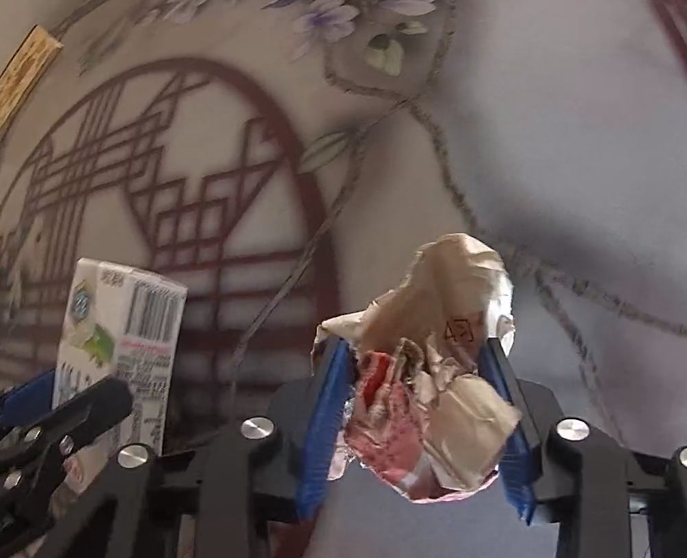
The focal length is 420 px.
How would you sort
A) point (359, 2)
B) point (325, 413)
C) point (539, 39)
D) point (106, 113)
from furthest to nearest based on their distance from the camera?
point (106, 113) → point (359, 2) → point (539, 39) → point (325, 413)

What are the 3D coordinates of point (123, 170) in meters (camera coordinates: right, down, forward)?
(-0.151, -0.069, 0.249)

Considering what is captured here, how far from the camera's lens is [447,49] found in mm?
186

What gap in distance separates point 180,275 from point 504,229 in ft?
0.52

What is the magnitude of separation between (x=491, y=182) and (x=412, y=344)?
8.6cm

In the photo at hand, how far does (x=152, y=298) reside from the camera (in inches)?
6.65

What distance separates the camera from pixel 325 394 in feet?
0.30

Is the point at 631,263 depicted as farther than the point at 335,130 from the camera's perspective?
No

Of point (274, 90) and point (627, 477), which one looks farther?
point (274, 90)

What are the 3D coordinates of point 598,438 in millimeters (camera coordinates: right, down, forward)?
(48, 33, 67)

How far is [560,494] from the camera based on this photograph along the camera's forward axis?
0.06 m

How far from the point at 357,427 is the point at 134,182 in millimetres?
216

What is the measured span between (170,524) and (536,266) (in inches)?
5.69

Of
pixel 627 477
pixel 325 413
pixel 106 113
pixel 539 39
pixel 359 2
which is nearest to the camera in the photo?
pixel 627 477

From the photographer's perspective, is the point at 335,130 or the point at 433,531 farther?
the point at 335,130

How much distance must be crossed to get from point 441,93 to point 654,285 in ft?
0.42

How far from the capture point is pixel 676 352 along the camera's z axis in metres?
0.12

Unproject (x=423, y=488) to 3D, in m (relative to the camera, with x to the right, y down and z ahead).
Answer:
(0.018, 0.054, 0.097)

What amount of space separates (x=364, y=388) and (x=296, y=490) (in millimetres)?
42

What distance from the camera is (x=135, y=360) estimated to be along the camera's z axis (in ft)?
0.53

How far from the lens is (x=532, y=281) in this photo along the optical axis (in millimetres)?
146

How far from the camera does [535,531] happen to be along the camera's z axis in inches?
4.83

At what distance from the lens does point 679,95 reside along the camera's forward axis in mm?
137
